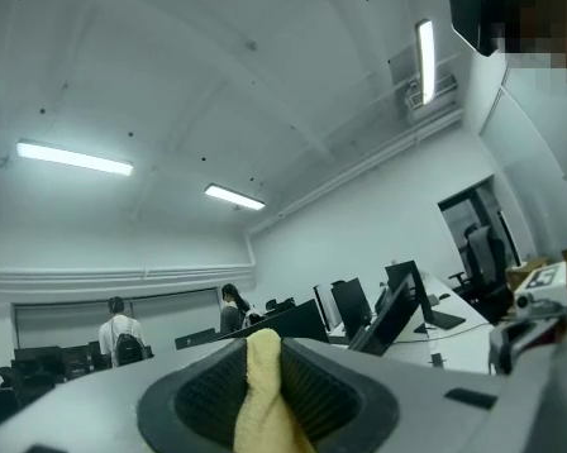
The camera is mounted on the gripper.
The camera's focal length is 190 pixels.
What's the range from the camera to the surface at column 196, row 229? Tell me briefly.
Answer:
Close to 3.68m.
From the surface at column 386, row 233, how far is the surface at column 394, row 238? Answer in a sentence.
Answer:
It comes to 0.16m.
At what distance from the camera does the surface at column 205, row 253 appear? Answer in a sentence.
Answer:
It's roughly 3.62m from the lens.
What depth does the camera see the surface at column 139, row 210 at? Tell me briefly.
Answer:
Depth: 2.72m.
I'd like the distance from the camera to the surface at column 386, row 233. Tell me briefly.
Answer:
Roughly 3.20m from the viewpoint.
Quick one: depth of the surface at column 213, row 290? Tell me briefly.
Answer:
3.70m from the camera.
